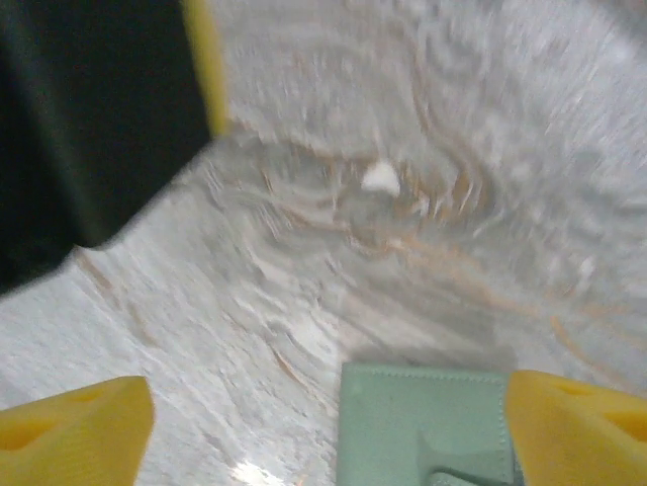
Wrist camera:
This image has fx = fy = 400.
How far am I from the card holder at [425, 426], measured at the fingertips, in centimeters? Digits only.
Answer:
11.0
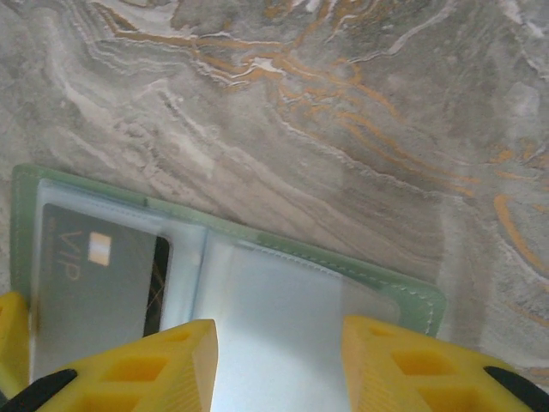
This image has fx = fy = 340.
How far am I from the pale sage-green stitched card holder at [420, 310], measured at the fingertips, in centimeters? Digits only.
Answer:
4.2
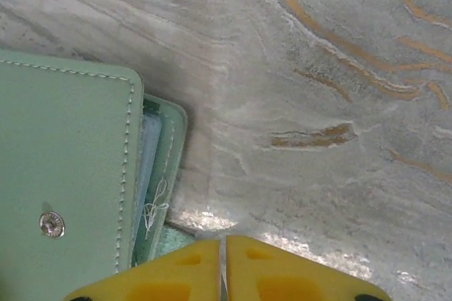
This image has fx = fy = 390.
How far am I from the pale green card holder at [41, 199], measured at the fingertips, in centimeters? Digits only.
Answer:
6.0
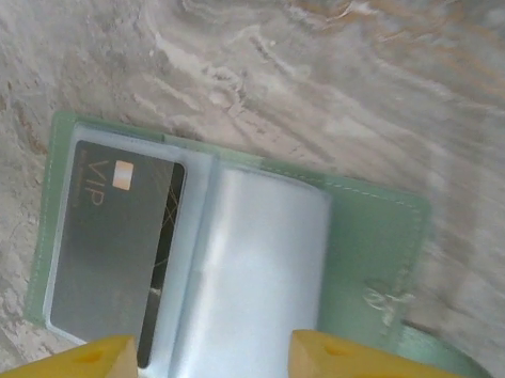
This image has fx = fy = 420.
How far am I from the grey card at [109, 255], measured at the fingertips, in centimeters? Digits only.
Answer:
9.3
